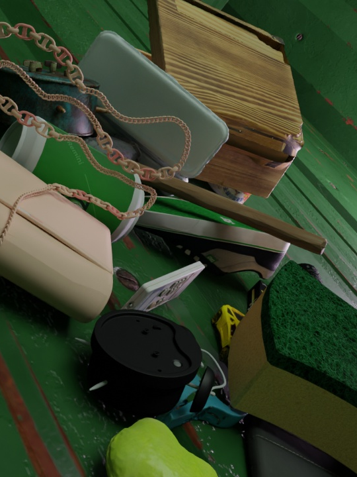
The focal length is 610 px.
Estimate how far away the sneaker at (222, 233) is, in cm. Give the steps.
Edges: (145, 213), (278, 267)
True size parallel to the image plane ≈ 18.3 cm
Apparent size = √((278 − 145)² + (267 − 213)²) = 144 px
Depth = focal length × true size ÷ apparent size = 610 × 18.3 ÷ 144 = 77.5 cm
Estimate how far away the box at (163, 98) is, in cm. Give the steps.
Edges: (82, 56), (207, 163)
True size parallel to the image plane ≈ 21.9 cm
Apparent size = √((207 − 82)² + (163 − 56)²) = 165 px
Depth = focal length × true size ÷ apparent size = 610 × 21.9 ÷ 165 = 81.0 cm
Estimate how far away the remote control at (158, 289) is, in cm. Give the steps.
Edges: (122, 307), (205, 267)
True size parallel to the image plane ≈ 9.3 cm
Apparent size = √((205 − 122)² + (307 − 267)²) = 92 px
Depth = focal length × true size ÷ apparent size = 610 × 9.3 ÷ 92 = 61.7 cm
